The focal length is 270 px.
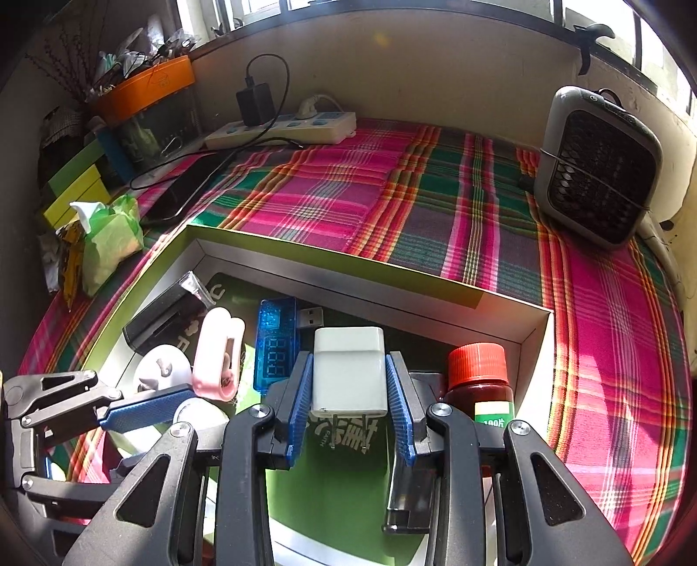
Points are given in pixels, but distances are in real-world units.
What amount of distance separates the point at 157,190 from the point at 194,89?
0.298 m

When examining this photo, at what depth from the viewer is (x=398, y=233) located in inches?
7.59

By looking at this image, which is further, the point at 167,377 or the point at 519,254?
the point at 519,254

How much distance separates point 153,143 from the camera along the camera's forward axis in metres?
0.380

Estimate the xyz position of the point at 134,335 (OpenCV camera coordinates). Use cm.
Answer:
(-13.4, 2.7, 12.9)

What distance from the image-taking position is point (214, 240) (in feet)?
0.575

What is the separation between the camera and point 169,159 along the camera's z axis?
41.4 centimetres

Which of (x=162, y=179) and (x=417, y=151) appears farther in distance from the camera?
(x=162, y=179)

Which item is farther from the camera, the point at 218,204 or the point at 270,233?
the point at 218,204

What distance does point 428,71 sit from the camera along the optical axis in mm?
268

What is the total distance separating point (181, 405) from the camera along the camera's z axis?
108 mm

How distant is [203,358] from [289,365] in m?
0.045

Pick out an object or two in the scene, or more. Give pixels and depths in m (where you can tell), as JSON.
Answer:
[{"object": "pink clip", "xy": [218, 353], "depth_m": 0.120}, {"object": "blue USB meter", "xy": [275, 344], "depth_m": 0.130}, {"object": "red-capped bottle", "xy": [479, 383], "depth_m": 0.093}, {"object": "phone", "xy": [183, 187], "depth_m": 0.277}, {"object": "power strip", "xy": [283, 129], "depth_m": 0.313}, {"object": "small grey fan heater", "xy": [599, 166]}]

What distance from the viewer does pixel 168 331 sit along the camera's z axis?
14.4 centimetres

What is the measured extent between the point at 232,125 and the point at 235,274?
1.214 ft

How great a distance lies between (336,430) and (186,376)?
0.086 meters

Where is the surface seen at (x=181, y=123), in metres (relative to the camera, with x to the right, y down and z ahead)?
(-0.364, -0.371, 0.420)

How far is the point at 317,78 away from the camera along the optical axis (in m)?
0.330
